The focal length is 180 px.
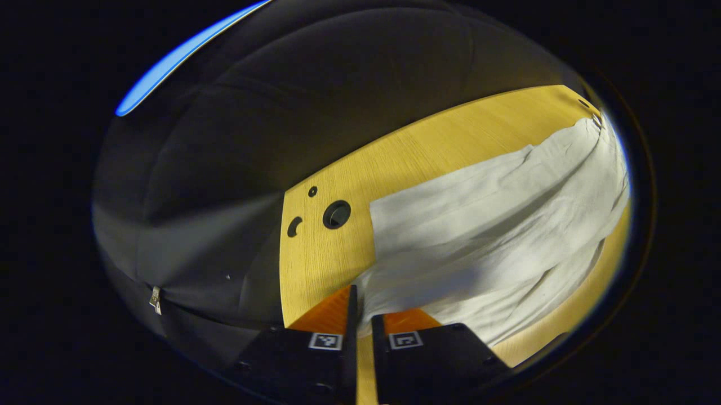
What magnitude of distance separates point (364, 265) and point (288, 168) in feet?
0.800

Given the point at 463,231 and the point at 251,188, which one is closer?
the point at 463,231

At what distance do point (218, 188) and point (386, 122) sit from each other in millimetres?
350

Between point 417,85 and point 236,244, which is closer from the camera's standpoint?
point 417,85

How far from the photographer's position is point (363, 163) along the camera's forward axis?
335 mm

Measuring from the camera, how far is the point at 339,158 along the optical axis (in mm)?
354

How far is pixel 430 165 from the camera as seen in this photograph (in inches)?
10.21

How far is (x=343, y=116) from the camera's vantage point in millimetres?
242

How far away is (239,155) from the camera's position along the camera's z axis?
0.764ft

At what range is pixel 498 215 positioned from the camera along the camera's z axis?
0.165m

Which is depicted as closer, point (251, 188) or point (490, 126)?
point (490, 126)

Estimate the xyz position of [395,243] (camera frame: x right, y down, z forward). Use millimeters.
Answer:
(43, 54, 217)

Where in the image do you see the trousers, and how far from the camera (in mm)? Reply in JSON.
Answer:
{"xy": [495, 225], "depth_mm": 162}

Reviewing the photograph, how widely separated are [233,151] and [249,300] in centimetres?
51.4

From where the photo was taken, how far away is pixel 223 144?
0.647 ft

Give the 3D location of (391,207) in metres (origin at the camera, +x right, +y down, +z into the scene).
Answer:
(0.043, 0.004, 0.249)

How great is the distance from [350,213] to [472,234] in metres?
0.184

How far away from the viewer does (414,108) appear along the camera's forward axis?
26.2cm
